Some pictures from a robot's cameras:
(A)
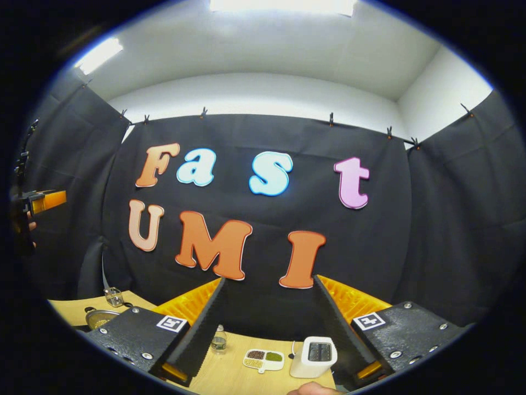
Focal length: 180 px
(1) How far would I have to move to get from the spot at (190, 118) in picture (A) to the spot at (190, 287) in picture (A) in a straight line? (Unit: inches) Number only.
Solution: 40
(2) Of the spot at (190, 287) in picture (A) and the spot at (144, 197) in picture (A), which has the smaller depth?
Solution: spot at (190, 287) in picture (A)
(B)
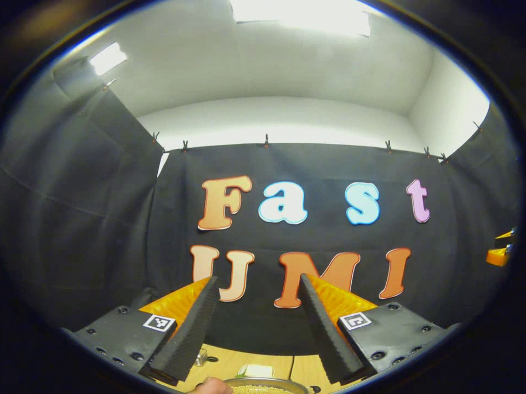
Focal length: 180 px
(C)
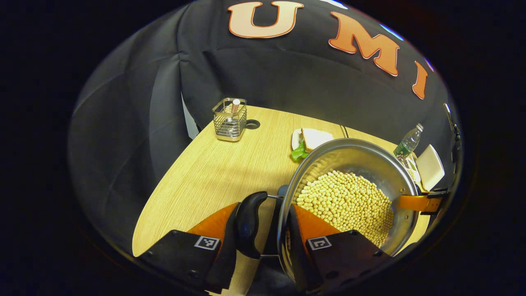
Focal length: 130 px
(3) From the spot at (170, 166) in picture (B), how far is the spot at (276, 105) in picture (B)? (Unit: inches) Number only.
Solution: 40
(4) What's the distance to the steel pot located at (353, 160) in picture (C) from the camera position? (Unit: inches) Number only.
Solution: 8
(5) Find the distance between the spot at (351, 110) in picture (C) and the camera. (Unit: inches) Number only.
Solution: 18
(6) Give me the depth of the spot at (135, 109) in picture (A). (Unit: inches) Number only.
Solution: 48
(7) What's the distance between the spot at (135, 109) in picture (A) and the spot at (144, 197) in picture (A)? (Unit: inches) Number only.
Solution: 49
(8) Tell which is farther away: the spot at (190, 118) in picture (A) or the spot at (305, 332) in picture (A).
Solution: spot at (190, 118) in picture (A)
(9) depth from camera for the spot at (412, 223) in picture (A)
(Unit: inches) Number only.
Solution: 24
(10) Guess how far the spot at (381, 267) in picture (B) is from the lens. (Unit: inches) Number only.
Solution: 18
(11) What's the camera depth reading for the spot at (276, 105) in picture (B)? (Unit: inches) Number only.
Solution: 48
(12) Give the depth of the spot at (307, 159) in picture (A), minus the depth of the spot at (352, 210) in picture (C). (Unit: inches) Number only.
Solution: 23
